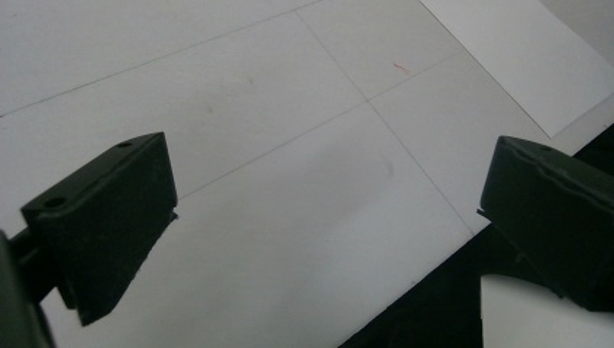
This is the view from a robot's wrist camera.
Q1. Could you estimate how far the paper seen at (522, 65) is from the camera? I need it in cm.
A1. 24.7

Q2. does point (316, 21) exceed 50cm in distance from the camera
A2. No.

Q3. Distance of point (316, 21) relative to point (372, 79)? I need it in cm.
A3. 6.3

